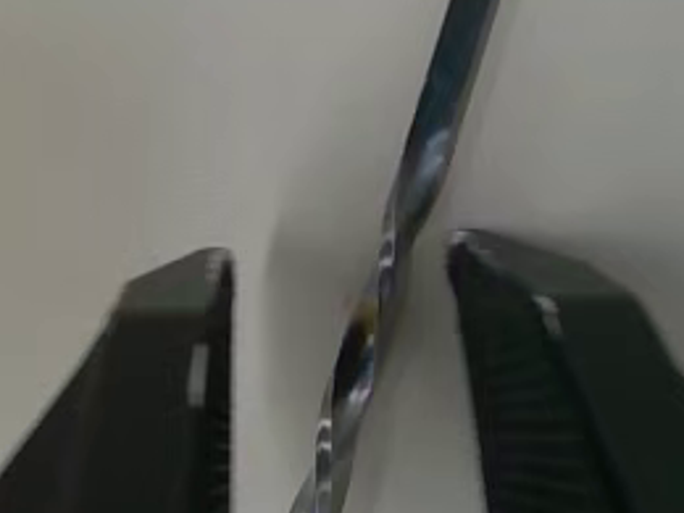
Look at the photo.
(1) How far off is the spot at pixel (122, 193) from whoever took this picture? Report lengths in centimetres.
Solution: I'd estimate 12.2 centimetres.
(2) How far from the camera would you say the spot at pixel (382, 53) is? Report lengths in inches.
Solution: I'd say 4.2 inches.
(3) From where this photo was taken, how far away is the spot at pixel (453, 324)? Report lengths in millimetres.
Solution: Looks like 104 millimetres.
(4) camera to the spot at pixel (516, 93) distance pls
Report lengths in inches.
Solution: That's 4.0 inches.
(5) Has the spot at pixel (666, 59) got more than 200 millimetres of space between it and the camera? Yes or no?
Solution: no
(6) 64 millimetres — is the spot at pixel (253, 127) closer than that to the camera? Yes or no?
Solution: no
